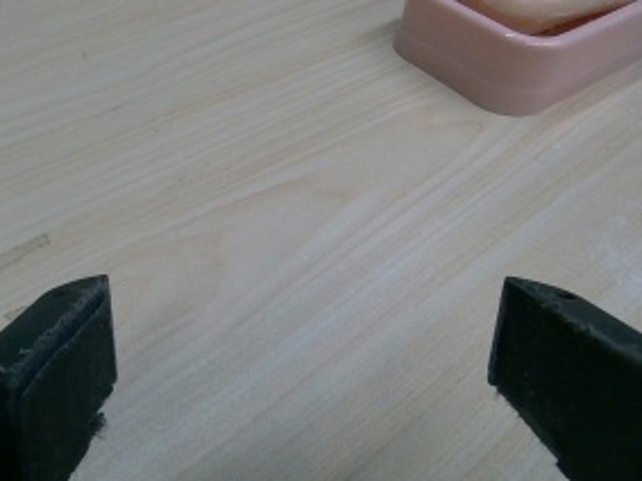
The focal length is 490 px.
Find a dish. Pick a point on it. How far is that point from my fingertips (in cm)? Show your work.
Where the fingertips would meet: at (303, 305), depth ~ 11.4 cm
Dish: at (516, 60), depth ~ 21.0 cm
Forward = object depth - fingertip depth = 21.0 - 11.4 = 9.6 cm
Right of the fingertips ~ 10.0 cm
Down from the fingertips ~ -9.9 cm
Straight-line distance = sqrt(forward**2 + right**2 + down**2) = sqrt(9.6**2 + 10.0**2 + (-9.9)**2) = 17.0 cm
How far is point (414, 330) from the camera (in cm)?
16.3
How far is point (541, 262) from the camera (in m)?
0.180
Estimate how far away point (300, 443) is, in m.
0.142
